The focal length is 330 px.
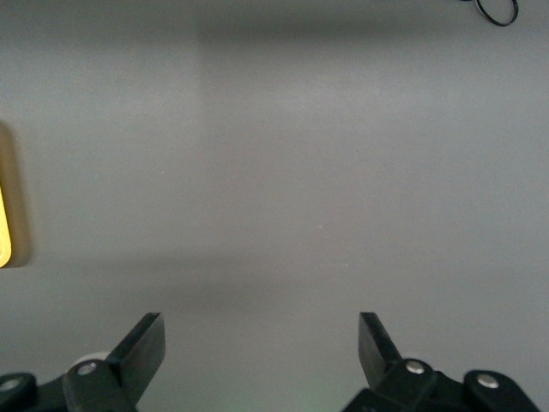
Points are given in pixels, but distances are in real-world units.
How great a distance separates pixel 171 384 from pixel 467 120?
0.735m

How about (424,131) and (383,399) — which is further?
(424,131)

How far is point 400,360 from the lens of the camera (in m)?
0.113

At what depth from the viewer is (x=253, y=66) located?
55.2cm

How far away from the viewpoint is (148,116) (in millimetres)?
565

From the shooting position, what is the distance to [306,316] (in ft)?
2.045

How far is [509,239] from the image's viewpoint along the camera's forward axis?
23.54 inches

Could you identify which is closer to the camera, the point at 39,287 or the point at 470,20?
the point at 470,20

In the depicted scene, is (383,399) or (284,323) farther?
(284,323)

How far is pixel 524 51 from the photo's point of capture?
0.546 metres

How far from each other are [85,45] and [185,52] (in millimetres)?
168

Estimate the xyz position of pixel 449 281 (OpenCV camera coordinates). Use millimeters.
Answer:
(321, 137, 611)

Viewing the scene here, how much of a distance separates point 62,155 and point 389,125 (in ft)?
1.876

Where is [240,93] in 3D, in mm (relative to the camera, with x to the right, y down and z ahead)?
(-61, -191, 559)

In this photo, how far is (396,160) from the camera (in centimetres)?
57.6

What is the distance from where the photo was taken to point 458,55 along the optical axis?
54.8 centimetres

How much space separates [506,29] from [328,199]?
0.402 m

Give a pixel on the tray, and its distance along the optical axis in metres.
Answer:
(4, 233), 0.571 metres
